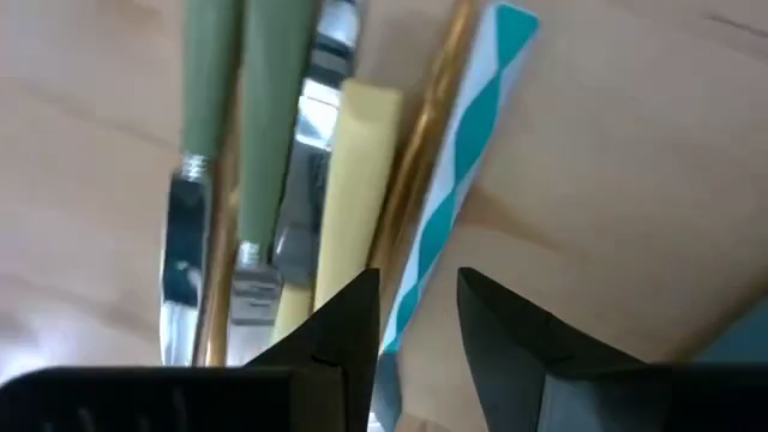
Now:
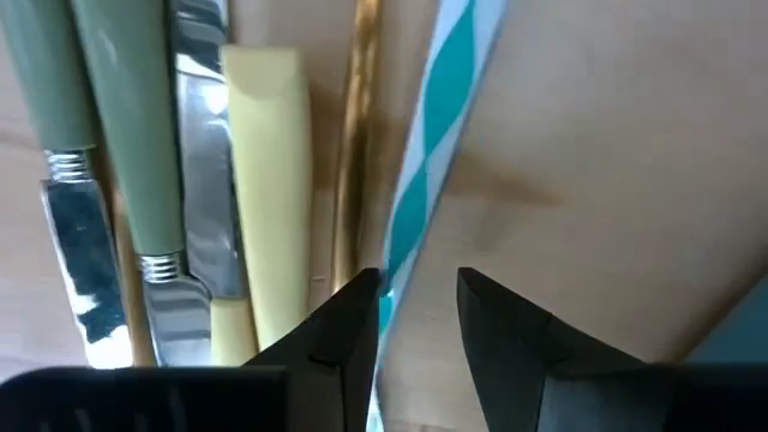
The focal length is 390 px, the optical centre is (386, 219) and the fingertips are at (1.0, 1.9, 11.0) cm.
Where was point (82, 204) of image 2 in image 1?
[194, 197]
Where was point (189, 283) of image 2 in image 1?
[267, 273]
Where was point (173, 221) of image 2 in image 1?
[270, 219]
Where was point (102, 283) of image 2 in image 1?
[190, 262]
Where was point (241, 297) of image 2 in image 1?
[308, 287]
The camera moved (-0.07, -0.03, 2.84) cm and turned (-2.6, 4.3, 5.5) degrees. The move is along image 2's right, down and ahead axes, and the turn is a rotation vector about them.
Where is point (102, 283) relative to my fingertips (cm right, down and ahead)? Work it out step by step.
Same point in image 1: (190, 262)
Lens distortion: small
With the camera's turn undone = (190, 262) rotated by (2.6, -4.3, -5.5) degrees = (157, 266)
Shift in x = 157 − 102 = 55 px
Pixels from centre = 157 − 386 = -229 px
Depth = (focal length × move right − pixels from centre × move ahead) / shift = (390 × (-0.07) − (-229) × 2.84) / 55 = (-27.3 − (-650.36)) / 55 = 623.06 / 55 = 11.3 cm
Right of the camera = (x − centre x) × depth / focal length = (102 − 386) × 11.3 / 390 = -8.2 cm
Down from the camera = (y − centre y) × depth / focal length = (283 − 219) × 11.3 / 390 = 1.9 cm
From the fingertips = (right, down, depth) − fingertips = (-8.2, 1.9, 11.3) − (1.0, 1.9, 11.0) = (-9.2, 0.0, 0.3) cm
Between the fingers? no
